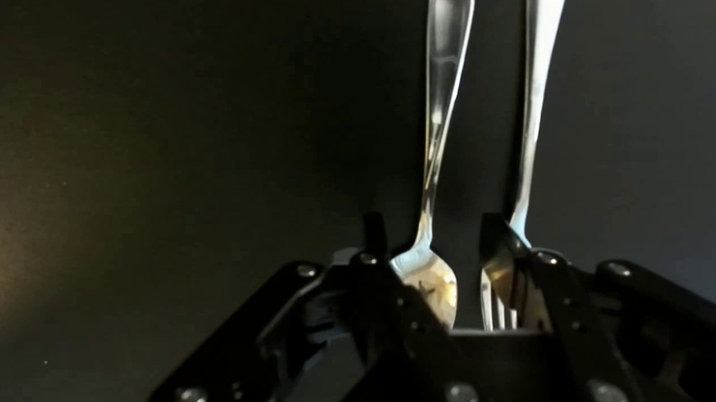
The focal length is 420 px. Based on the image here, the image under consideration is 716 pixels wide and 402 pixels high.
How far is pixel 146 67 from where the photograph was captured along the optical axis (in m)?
0.167

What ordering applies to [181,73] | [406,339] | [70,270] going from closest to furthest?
[406,339], [181,73], [70,270]

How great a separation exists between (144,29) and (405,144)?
113 mm

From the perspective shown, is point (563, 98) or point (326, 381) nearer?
point (563, 98)

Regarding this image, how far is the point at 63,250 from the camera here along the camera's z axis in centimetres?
19.2

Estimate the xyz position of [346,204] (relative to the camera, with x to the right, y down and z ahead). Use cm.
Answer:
(-0.5, 0.1, 19.0)

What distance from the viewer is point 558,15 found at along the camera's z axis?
0.543 feet

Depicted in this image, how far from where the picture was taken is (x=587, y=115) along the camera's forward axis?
0.589 ft

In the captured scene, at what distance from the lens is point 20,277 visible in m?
0.196

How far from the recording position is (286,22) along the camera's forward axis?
16.4 cm

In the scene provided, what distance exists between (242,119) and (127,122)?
1.88 inches

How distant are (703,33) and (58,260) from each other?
297 millimetres

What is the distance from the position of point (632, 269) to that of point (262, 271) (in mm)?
149

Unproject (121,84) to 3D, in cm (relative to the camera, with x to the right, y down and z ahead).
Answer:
(-9.5, -4.7, 16.9)

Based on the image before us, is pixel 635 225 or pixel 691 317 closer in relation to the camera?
pixel 691 317

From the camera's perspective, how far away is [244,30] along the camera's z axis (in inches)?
6.45

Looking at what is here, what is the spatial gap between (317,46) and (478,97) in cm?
7.0

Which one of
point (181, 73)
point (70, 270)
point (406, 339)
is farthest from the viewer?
point (70, 270)

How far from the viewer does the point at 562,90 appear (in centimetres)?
17.6

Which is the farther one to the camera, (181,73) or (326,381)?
(326,381)

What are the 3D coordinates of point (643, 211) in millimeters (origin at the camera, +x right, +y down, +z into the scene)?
(134, 5, 195)

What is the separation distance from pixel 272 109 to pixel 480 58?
8.8cm

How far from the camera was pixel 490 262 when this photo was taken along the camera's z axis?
0.155 m
